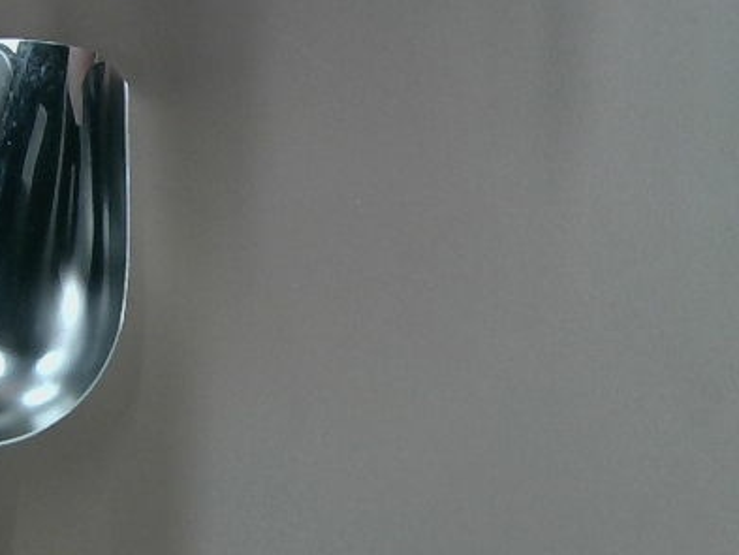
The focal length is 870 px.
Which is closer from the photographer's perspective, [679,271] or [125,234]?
[125,234]

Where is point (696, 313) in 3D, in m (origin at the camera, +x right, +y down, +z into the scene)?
(0.124, 0.013, 0.345)

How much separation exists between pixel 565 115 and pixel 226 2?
135 mm

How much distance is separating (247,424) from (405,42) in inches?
6.22

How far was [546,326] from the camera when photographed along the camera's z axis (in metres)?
0.342

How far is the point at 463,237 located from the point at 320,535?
5.01 inches

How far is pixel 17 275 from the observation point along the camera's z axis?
29.4cm

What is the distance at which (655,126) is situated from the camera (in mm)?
337

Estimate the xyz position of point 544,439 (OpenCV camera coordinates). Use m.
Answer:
(0.066, 0.062, 0.346)

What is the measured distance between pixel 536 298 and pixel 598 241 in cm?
3.2

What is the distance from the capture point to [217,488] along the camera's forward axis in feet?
1.110

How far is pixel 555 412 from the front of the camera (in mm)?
345

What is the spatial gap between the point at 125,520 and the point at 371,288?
131mm

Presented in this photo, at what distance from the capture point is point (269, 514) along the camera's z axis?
13.42 inches

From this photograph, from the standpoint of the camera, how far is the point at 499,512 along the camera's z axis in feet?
1.140

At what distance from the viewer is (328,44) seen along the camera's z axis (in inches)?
12.78

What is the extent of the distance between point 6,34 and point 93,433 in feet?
0.514

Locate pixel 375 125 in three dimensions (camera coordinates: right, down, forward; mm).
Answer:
(2, -58, 329)

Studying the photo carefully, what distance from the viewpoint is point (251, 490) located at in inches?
13.36

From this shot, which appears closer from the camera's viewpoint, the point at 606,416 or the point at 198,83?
the point at 198,83
